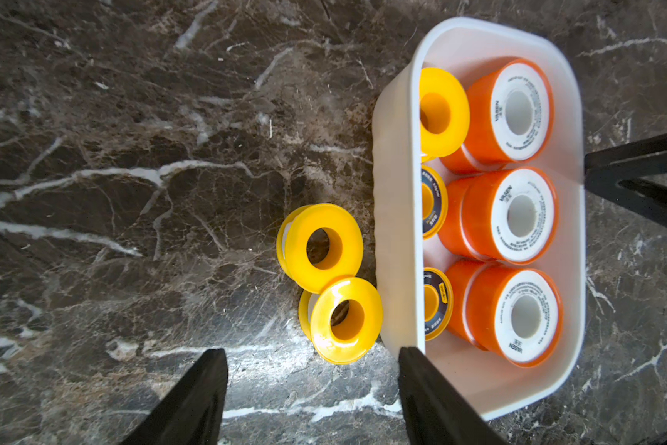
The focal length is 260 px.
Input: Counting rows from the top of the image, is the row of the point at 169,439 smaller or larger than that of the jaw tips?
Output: Larger
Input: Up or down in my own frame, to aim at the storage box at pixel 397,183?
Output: Up
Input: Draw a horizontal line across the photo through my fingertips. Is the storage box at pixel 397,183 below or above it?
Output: Above
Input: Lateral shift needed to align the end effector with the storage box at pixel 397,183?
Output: Right 57 mm
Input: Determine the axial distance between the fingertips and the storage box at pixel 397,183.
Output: 98 mm
